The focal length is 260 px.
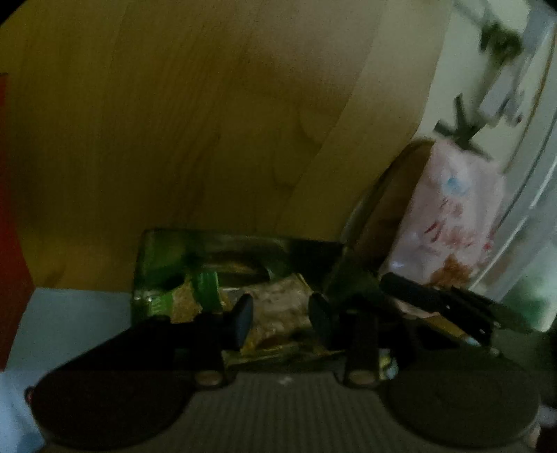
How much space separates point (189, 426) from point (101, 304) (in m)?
0.203

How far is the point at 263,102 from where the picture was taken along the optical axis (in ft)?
0.563

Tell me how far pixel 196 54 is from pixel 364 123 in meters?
0.152

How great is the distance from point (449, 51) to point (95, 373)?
0.388 meters

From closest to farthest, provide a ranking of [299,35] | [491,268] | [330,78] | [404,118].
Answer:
[299,35] → [330,78] → [404,118] → [491,268]

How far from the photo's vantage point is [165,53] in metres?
0.123

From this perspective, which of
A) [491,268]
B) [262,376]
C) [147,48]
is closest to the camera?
[262,376]

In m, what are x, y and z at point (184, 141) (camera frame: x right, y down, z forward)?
(-0.074, -0.071, 0.171)

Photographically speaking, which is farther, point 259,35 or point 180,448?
point 259,35

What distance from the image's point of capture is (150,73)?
5.04 inches

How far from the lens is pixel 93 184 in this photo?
158 millimetres

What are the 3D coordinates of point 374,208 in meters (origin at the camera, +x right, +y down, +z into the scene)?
(0.109, -0.037, 0.303)

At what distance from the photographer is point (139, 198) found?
18.4 centimetres

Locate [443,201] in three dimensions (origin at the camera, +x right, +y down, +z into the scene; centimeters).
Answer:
(17.8, -4.2, 25.1)

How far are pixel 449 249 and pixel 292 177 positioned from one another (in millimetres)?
211

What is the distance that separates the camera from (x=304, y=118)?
0.626 ft

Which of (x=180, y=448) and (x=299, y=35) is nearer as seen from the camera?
(x=180, y=448)

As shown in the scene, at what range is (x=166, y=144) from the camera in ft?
0.546

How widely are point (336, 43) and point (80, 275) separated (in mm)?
295

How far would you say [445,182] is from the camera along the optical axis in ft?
0.798

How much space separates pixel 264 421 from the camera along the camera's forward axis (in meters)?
0.046

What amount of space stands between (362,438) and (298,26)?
0.215m

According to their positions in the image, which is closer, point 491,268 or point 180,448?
point 180,448
